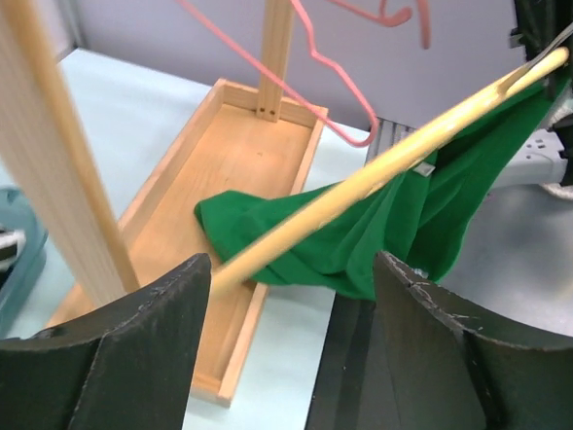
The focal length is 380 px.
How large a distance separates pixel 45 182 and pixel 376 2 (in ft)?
2.166

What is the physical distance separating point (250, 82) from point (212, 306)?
53.6 cm

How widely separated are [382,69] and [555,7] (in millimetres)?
553

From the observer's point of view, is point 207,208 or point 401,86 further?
point 401,86

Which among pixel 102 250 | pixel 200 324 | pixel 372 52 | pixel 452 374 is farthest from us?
pixel 372 52

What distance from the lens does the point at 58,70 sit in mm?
165

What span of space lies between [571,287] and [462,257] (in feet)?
0.648

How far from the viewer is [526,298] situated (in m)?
0.618

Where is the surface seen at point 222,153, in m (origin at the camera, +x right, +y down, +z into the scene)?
(-0.121, -0.117, 0.724)

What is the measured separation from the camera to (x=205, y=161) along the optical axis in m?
0.704

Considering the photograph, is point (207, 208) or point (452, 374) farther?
point (207, 208)

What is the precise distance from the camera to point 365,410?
1.577ft

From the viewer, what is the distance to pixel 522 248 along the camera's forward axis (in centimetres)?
68.4

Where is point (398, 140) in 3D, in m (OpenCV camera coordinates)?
(0.244, -0.162, 0.823)

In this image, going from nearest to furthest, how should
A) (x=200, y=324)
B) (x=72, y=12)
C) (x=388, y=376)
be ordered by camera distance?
1. (x=200, y=324)
2. (x=388, y=376)
3. (x=72, y=12)

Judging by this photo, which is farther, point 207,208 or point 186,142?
point 186,142

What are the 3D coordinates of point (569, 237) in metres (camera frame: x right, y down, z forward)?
(0.548, 0.044, 0.715)

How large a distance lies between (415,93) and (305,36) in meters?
0.258

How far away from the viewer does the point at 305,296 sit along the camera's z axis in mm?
572

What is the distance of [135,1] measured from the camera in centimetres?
79.4

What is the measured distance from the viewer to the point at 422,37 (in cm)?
69.8

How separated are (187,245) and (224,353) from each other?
0.178 metres

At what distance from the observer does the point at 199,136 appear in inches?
28.79
